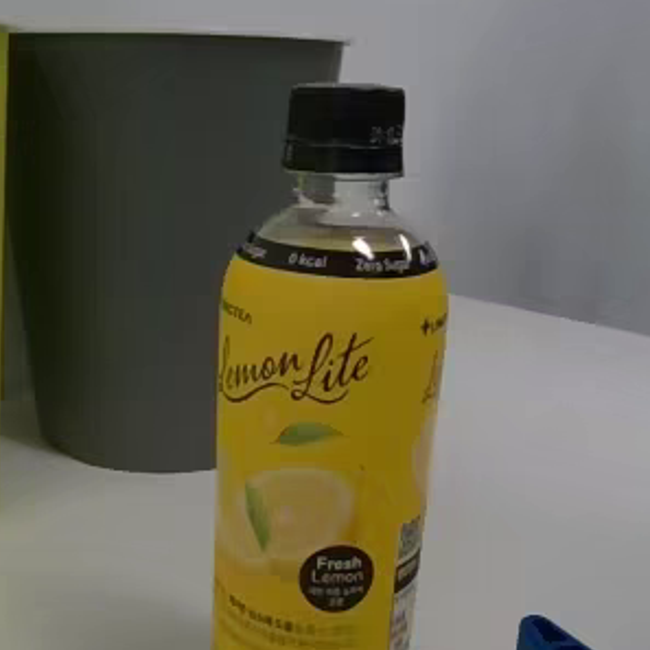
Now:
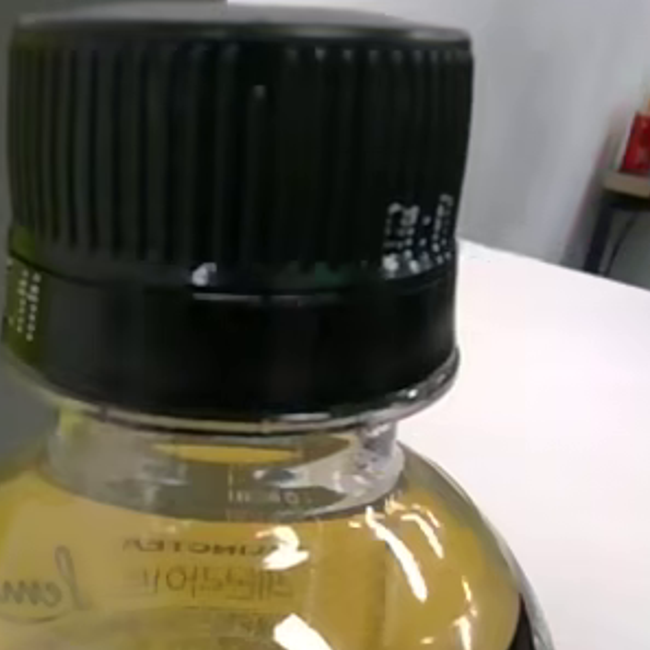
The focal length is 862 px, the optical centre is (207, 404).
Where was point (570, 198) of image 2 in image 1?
out of view
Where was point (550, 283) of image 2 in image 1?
[620, 343]
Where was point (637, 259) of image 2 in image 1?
out of view
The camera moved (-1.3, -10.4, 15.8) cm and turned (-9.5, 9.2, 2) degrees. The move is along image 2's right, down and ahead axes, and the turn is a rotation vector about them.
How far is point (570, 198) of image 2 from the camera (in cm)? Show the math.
In image 1: out of view, so can't triangulate
Depth ≈ 132.9 cm
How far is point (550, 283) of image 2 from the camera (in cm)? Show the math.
In image 1: (620, 343)
Lens distortion: small
With the camera's turn undone = (620, 343) rotated by (9.5, -9.2, -2) degrees = (464, 193)
Parallax in y = 193 − 283 = -90 px
Pixels from centre = 193 − 404 = -211 px
Depth = (focal length × move down − pixels from centre × move ahead) / parallax = (862 × (-10.4) − (-211) × 15.8) / (-90) = (-8964.8 − (-3333.8)) / (-90) = -5631 / (-90) = 62.6 cm
